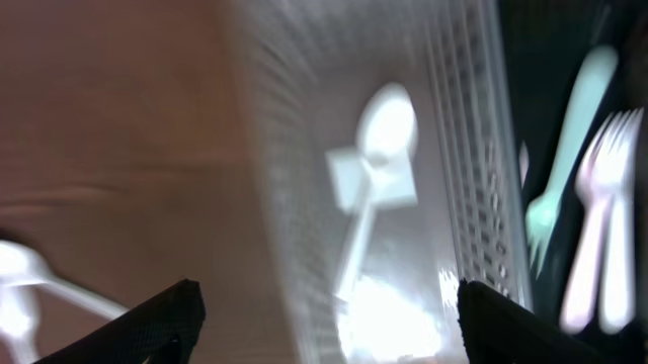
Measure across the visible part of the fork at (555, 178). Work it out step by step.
Physical size ≈ 15.9 cm
Edge pixels: (529, 251), (605, 46)
Size in the image = √((605 - 529)² + (251 - 46)²) = 219 px
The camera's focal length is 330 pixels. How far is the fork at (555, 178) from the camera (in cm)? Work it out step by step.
Distance from the camera = focal length × physical size / size in the image = 330 × 15.9 / 219 = 24.0 cm
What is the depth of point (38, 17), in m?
0.26
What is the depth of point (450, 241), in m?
0.26
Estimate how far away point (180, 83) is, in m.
0.26
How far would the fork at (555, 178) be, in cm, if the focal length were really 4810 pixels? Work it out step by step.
Distance from the camera = focal length × physical size / size in the image = 4810 × 15.9 / 219 = 349.2 cm
